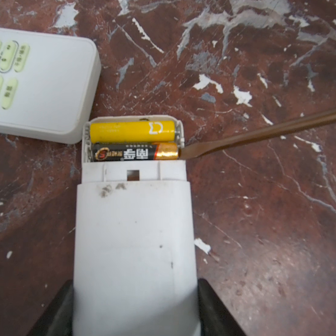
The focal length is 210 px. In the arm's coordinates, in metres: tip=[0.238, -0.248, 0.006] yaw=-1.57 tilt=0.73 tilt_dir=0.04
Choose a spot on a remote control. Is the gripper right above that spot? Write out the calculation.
Remote control: pixel (134, 246)
Spot straight below the gripper: (137, 294)
Gap right in the picture ≈ -0.001 m
Gap up in the picture ≈ 0.020 m
Picture right, in the arm's axes = (cos(yaw), sin(yaw)) = (cos(-1.57), sin(-1.57)) = (0.001, -1.000)
Picture up, in the arm's axes = (-sin(yaw), cos(yaw)) = (1.000, 0.001)
Move = gap right × picture right + gap up × picture up = -0.001 × (0.001, -1.000) + 0.020 × (1.000, 0.001) = (0.020, 0.001) m
Target = tip + move = (0.238, -0.248) + (0.020, 0.001) = (0.258, -0.247) m
Length of the move = √(0.020² + 0.001²) = 0.02002 m
Lined up (within 0.02 m)? 0.02002 ≥ 0.02, so no
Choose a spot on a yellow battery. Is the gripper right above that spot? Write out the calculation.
Yellow battery: pixel (160, 130)
Spot straight below the gripper: (137, 294)
Gap right in the picture ≈ 0.012 m
Gap up in the picture ≈ 0.071 m
Picture right, in the arm's axes = (cos(yaw), sin(yaw)) = (cos(-1.57), sin(-1.57)) = (0.001, -1.000)
Picture up, in the arm's axes = (-sin(yaw), cos(yaw)) = (1.000, 0.001)
Move = gap right × picture right + gap up × picture up = 0.012 × (0.001, -1.000) + 0.071 × (1.000, 0.001) = (0.071, -0.012) m
Target = tip + move = (0.238, -0.248) + (0.071, -0.012) = (0.309, -0.260) m
Length of the move = √(0.071² + (-0.012)²) = 0.072 m
Lined up (within 0.02 m)? 0.072 ≥ 0.02, so no
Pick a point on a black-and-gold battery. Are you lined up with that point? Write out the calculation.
Black-and-gold battery: pixel (134, 152)
Spot straight below the gripper: (137, 294)
Gap right in the picture ≈ -0.001 m
Gap up in the picture ≈ 0.060 m
Picture right, in the arm's axes = (cos(yaw), sin(yaw)) = (cos(-1.57), sin(-1.57)) = (0.001, -1.000)
Picture up, in the arm's axes = (-sin(yaw), cos(yaw)) = (1.000, 0.001)
Move = gap right × picture right + gap up × picture up = -0.001 × (0.001, -1.000) + 0.060 × (1.000, 0.001) = (0.060, 0.001) m
Target = tip + move = (0.238, -0.248) + (0.060, 0.001) = (0.298, -0.247) m
Length of the move = √(0.060² + 0.001²) = 0.060 m
Lined up (within 0.02 m)? 0.060 ≥ 0.02, so no
